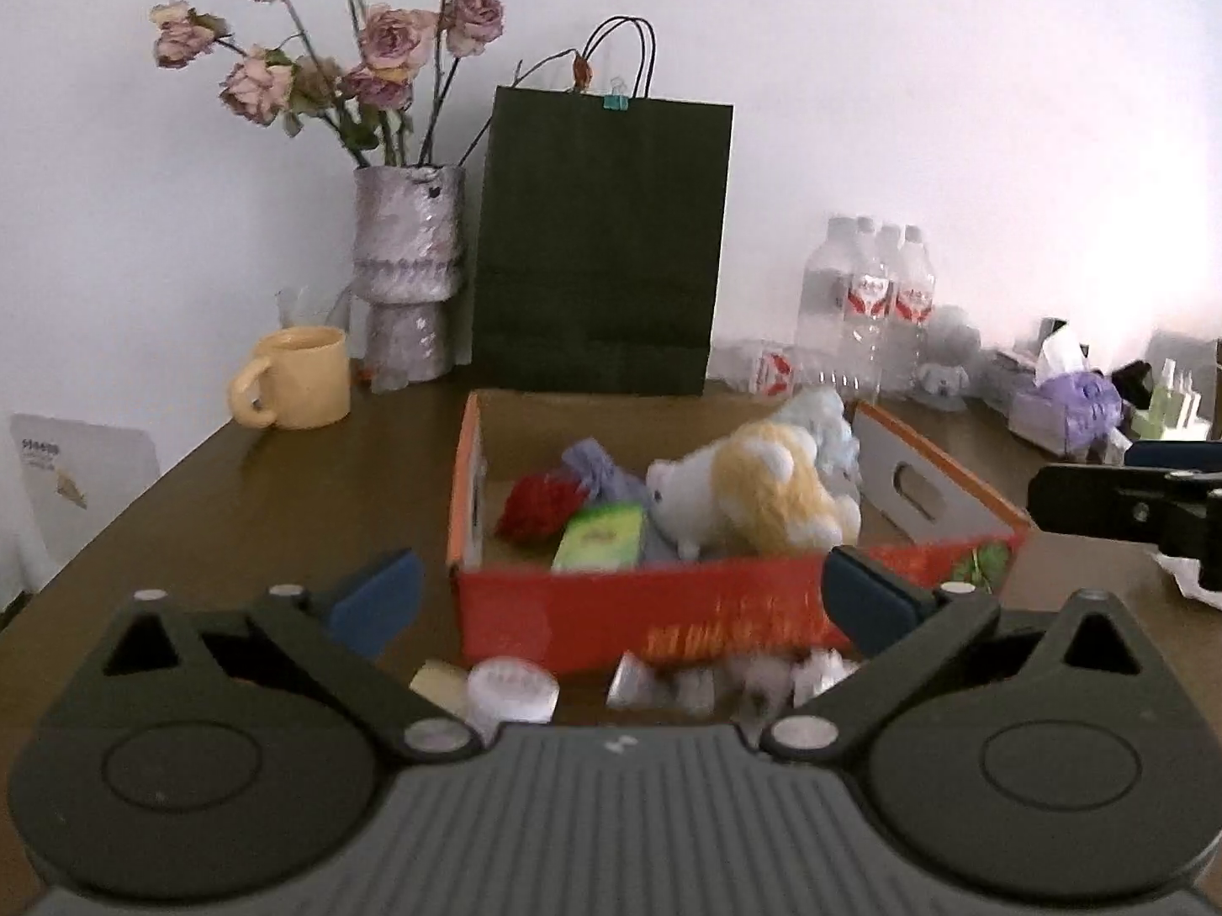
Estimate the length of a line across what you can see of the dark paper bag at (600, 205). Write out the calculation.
Real span ~ 25.4 cm
Endpoints: (480, 194), (723, 218)
Span in the image = sqrt((723 - 480)**2 + (218 - 194)**2) = 244 px
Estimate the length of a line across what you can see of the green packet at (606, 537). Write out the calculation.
Real span ~ 4.9 cm
Endpoints: (562, 537), (642, 537)
Span in the image = 642 - 562 = 80 px
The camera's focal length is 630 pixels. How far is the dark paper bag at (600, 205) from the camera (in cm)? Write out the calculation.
Depth = focal length * real span / span in the image = 630 * 25.4 / 244 = 65.6 cm
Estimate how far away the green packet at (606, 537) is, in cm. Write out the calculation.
Depth = focal length * real span / span in the image = 630 * 4.9 / 80 = 38.6 cm
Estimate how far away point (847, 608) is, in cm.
12.2
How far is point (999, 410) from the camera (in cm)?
76.3
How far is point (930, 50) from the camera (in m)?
0.671
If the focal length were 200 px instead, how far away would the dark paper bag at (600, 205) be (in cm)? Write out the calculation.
Depth = focal length * real span / span in the image = 200 * 25.4 / 244 = 20.8 cm
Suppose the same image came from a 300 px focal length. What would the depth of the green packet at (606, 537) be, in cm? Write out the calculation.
Depth = focal length * real span / span in the image = 300 * 4.9 / 80 = 18.4 cm
